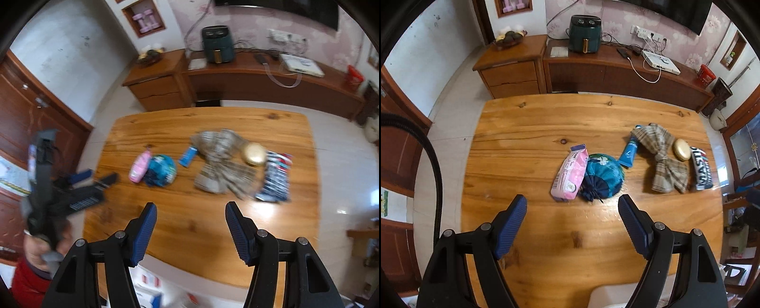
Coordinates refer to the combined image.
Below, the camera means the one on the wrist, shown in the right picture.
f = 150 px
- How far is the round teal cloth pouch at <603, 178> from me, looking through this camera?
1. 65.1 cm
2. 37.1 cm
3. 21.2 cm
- 3. 21.2 cm
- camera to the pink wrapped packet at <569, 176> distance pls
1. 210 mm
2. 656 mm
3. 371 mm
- 1. 210 mm
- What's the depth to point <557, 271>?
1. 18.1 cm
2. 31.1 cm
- 1. 18.1 cm
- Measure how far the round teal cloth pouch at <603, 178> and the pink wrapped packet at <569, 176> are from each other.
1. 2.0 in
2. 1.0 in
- 1. 2.0 in
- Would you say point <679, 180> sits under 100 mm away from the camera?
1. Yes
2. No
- 2. No
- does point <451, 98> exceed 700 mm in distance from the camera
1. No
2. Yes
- 2. Yes
